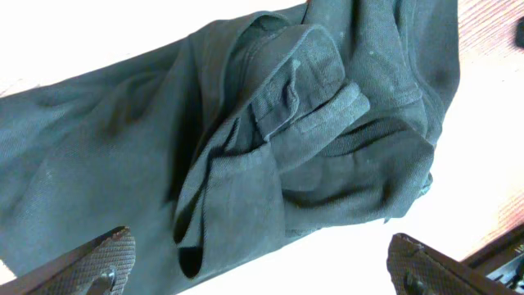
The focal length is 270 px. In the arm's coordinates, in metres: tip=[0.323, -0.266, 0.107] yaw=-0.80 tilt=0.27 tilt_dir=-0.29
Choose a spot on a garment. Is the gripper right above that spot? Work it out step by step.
Garment: at (244, 139)
Spot straight below the gripper: (226, 145)
Error right in the picture ≈ 0.009 m
Error up in the picture ≈ 0.011 m
Picture right, in the arm's axes = (cos(yaw), sin(yaw)) = (cos(-0.80), sin(-0.80)) = (0.697, -0.717)
Picture up, in the arm's axes = (-sin(yaw), cos(yaw)) = (0.717, 0.697)
Move = error right × picture right + error up × picture up = 0.009 × (0.697, -0.717) + 0.011 × (0.717, 0.697) = (0.014, 0.001) m
Goal = tip + move = (0.323, -0.266) + (0.014, 0.001) = (0.337, -0.265) m
Length of the move = √(0.014² + 0.001²) = 0.014 m
Lined up (within 0.02 m)? 0.014 < 0.02, so yes
